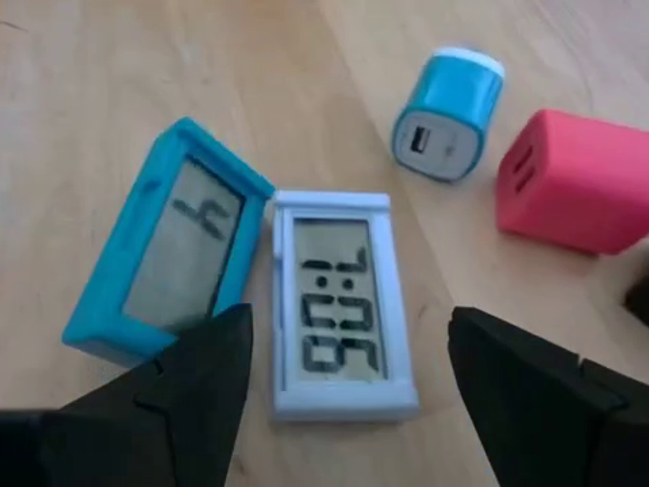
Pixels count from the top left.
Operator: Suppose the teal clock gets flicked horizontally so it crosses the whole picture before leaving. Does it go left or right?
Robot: right
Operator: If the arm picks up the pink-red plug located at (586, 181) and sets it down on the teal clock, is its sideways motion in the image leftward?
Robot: yes
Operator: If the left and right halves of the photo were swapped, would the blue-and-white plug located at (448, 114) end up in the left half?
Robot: yes
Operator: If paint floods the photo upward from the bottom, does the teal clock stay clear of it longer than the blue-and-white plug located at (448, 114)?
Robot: no
